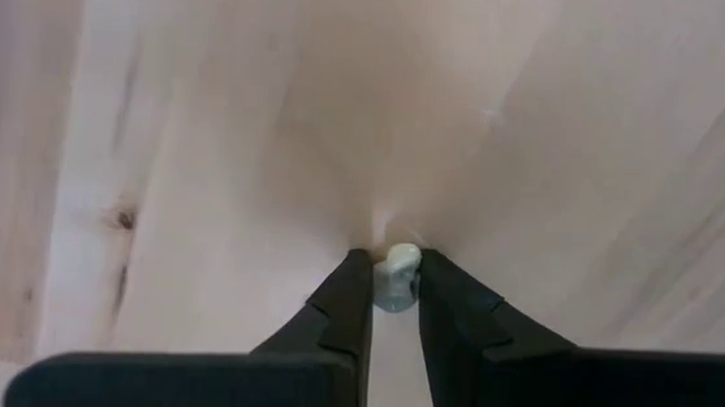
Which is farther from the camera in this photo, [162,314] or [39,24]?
[162,314]

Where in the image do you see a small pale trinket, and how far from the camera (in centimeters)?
(395, 277), 10.7 centimeters

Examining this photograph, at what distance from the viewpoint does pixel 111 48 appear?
0.085 metres

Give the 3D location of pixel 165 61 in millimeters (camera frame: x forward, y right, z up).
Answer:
(86, -41, 30)

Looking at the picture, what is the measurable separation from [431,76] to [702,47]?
0.183ft

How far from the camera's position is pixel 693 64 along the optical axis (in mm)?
88

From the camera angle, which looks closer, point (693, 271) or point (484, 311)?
point (484, 311)

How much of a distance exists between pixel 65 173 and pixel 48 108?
15mm

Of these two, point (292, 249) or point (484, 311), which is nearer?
point (484, 311)

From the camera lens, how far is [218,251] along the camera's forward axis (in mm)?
107

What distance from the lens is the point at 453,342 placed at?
0.234 feet

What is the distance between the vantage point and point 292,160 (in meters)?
0.096

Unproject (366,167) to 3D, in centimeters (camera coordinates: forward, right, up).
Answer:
(9.7, 0.1, 0.8)

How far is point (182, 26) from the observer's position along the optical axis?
0.273ft

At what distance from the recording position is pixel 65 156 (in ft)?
0.312

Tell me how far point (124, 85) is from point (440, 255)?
0.079 m

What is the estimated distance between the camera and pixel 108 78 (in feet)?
0.287

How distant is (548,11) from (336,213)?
0.205 ft
